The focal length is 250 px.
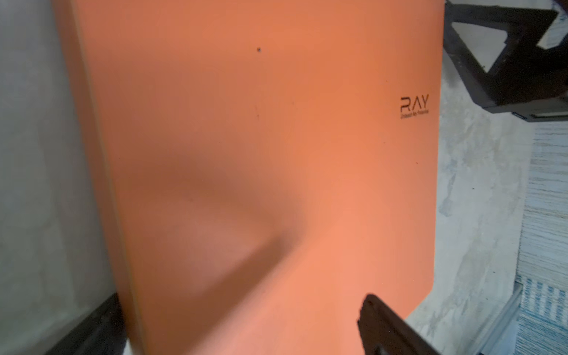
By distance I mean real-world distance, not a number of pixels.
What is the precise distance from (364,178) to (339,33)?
2.80 inches

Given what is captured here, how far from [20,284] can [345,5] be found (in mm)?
163

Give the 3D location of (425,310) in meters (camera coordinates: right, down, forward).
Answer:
(0.141, 0.125, 0.276)

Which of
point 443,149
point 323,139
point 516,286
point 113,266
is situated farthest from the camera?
point 516,286

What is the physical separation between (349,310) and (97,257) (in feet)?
0.43

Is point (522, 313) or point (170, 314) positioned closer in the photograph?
point (170, 314)

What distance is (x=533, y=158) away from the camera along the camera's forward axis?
480 millimetres

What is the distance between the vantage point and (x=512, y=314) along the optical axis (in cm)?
52.9

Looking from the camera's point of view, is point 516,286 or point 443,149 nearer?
point 443,149

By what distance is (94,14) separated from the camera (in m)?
0.06

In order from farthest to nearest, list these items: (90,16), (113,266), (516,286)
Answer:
(516,286)
(113,266)
(90,16)

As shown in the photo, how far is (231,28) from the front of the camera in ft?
0.28

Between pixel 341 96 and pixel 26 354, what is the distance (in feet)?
0.50

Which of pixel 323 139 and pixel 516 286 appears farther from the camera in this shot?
pixel 516 286

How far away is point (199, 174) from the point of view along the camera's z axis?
8.2 centimetres

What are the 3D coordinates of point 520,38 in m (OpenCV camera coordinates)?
(0.174, -0.097, 0.206)

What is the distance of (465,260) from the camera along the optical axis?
1.085ft

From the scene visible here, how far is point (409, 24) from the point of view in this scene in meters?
0.16

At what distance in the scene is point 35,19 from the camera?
0.06 m

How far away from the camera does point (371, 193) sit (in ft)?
0.49

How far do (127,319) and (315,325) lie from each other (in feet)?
0.29

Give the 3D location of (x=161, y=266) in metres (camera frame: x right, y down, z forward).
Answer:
(-0.040, 0.027, 0.076)

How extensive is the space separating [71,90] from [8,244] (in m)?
0.05
